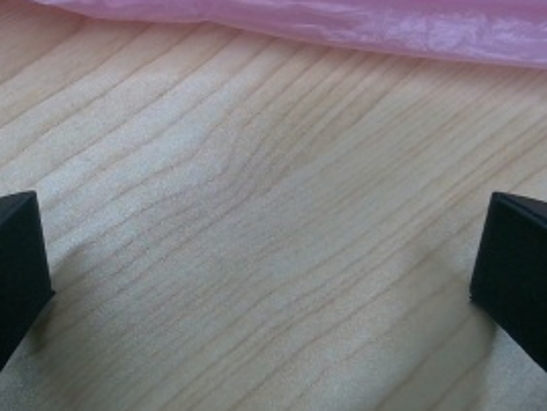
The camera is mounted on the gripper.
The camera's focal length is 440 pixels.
Depth of the spot at [1, 334] from the viewer? -> approx. 0.063 m
Is the spot at [454, 111] nearer the camera than the spot at [184, 264], or is it the reverse? -> the spot at [184, 264]
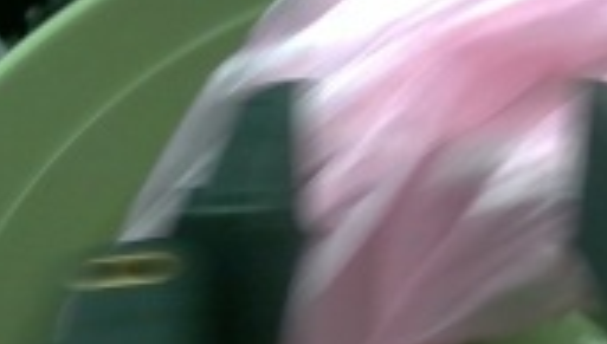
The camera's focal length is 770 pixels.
Depth of the spot at [360, 235] from the viewer? -> approx. 0.125 m
Is the spot at [83, 79] nearer the camera than the spot at [197, 278], or is it the reverse? -> the spot at [197, 278]
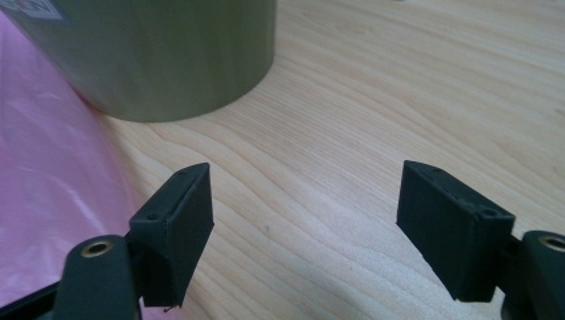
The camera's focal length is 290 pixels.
Depth of the spot at [91, 211] from the viewer? -> approx. 0.160 m
Is the spot at [84, 234] nearer the camera than the spot at [432, 220], or is it the reverse? -> the spot at [432, 220]
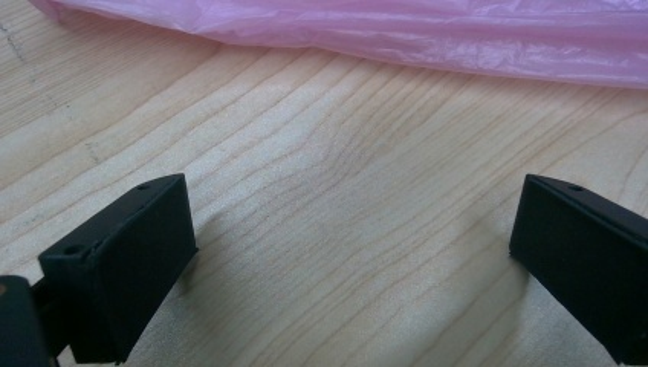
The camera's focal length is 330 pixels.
Depth of the spot at [421, 334] from the viewer? -> approx. 0.086 m
Is the spot at [14, 103] nearer the camera than the spot at [494, 257], or is it the reverse? -> the spot at [494, 257]
